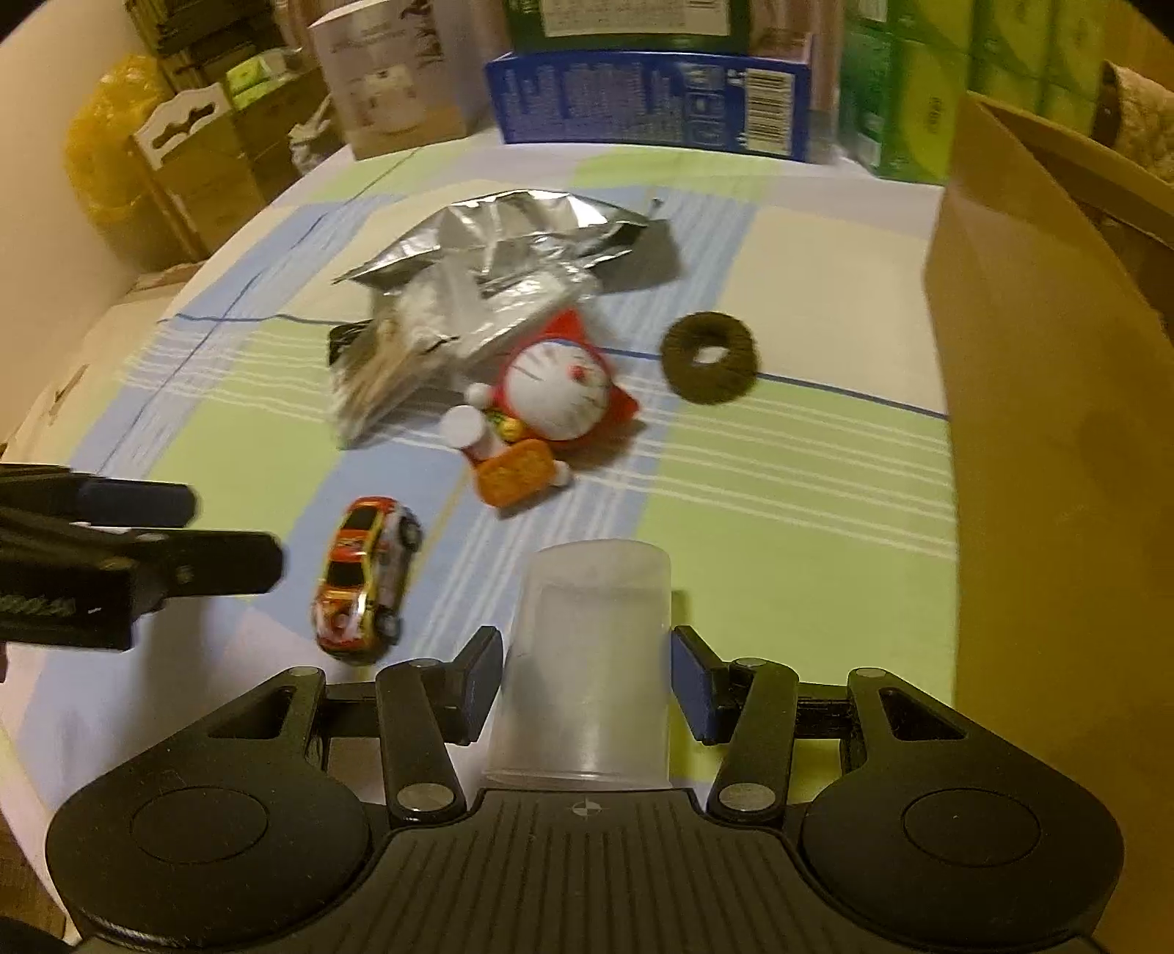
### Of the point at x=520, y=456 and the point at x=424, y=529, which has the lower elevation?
point at x=424, y=529

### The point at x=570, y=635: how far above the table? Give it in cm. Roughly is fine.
5

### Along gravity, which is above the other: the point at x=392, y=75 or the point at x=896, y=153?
point at x=392, y=75

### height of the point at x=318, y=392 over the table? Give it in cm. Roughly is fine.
0

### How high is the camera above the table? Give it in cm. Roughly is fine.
18

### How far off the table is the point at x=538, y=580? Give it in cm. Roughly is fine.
5

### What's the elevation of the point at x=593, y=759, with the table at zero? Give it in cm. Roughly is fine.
6

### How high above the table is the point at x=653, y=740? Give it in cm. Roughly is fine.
5

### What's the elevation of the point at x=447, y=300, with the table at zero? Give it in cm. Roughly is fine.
4

